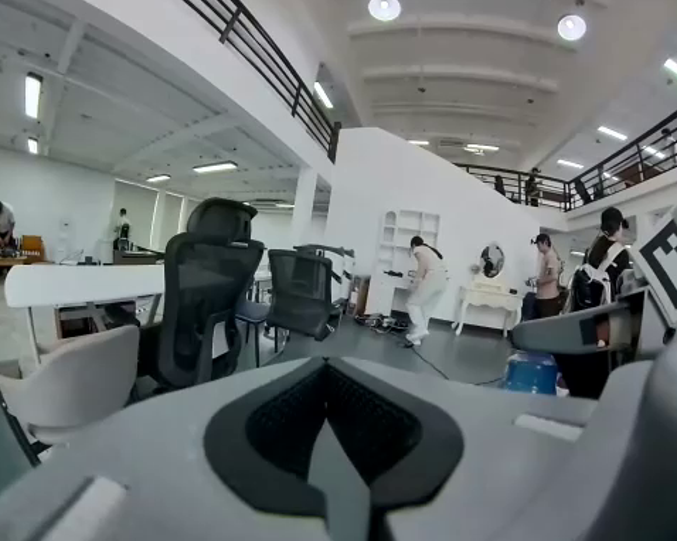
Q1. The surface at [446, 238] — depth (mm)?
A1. 3469 mm.

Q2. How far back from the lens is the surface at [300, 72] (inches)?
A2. 108.0 in.

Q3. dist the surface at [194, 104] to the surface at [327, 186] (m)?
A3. 2.830 m.

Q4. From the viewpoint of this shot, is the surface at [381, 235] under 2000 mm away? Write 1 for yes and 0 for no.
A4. 0

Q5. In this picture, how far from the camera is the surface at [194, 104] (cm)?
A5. 185.9 cm.

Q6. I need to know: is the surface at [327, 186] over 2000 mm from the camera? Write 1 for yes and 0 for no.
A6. 1

